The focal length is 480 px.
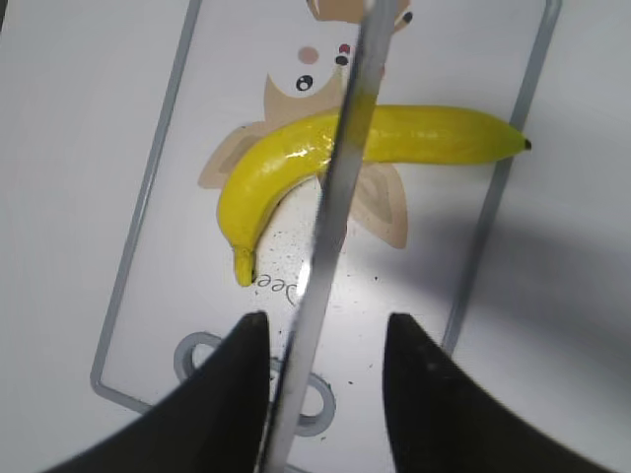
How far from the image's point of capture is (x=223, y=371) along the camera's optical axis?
0.293 feet

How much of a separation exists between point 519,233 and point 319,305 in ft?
0.423

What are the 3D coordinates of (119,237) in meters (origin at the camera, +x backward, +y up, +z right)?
(-0.342, -0.012, -0.137)

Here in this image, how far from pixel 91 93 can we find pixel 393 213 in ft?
0.754

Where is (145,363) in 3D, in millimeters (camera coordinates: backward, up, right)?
(-336, -99, -117)

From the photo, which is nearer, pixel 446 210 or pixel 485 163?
pixel 485 163

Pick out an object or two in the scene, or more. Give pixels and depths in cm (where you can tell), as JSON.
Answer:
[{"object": "banana", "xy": [434, 138], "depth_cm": 27.0}, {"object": "blade", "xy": [340, 187]}]

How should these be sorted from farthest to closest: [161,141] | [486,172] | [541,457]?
[161,141] > [486,172] > [541,457]

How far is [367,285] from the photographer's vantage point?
30.4 centimetres

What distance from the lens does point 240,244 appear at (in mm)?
307

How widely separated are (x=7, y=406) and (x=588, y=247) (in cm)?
41.2

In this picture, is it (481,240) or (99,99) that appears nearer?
(481,240)

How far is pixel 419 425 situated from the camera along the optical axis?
87 millimetres

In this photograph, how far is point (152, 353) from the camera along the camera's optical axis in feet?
1.100

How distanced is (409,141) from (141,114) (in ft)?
0.617

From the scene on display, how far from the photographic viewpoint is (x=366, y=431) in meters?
0.305

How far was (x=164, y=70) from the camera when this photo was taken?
1.101 ft

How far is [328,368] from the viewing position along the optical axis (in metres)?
0.310
